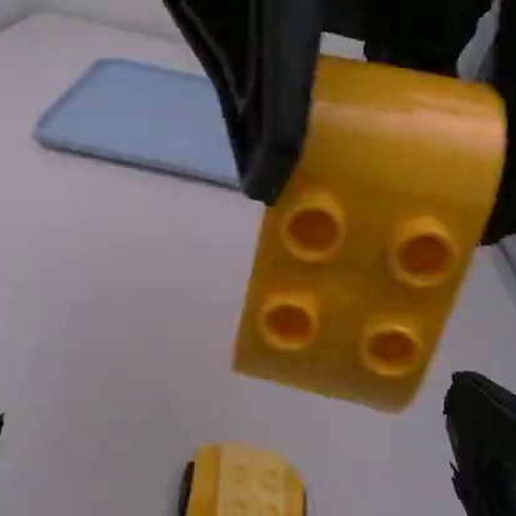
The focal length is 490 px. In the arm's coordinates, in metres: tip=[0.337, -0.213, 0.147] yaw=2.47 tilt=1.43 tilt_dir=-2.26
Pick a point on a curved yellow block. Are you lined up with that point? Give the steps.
Curved yellow block: pixel (354, 280)
Where the gripper would land if it went straight down: (222, 401)
Offset right in the picture ≈ 0.014 m
Offset up in the picture ≈ -0.004 m
Picture right, in the arm's axes = (cos(yaw), sin(yaw)) = (cos(2.47), sin(2.47)) = (-0.783, 0.622)
Picture up, in the arm's axes = (-sin(yaw), cos(yaw)) = (-0.622, -0.783)
Move = offset right × picture right + offset up × picture up = 0.014 × (-0.783, 0.622) + (-0.004) × (-0.622, -0.783) = (-0.008, 0.012) m
Target = tip + move = (0.337, -0.213) + (-0.008, 0.012) = (0.329, -0.201) m
Distance to move = √((-0.008)² + 0.012²) = 0.014 m
Lined up (within 0.02 m)? 0.014 < 0.02, so yes
